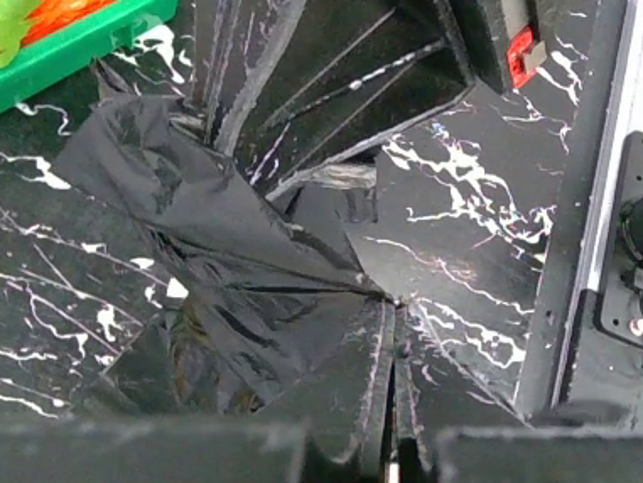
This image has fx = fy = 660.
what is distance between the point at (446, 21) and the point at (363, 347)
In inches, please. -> 2.9 in
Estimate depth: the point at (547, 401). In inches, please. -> 19.7 in
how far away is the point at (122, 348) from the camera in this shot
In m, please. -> 0.430 m
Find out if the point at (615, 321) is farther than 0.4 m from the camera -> Yes
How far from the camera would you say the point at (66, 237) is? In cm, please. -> 44.1 cm
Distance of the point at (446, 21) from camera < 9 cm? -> No
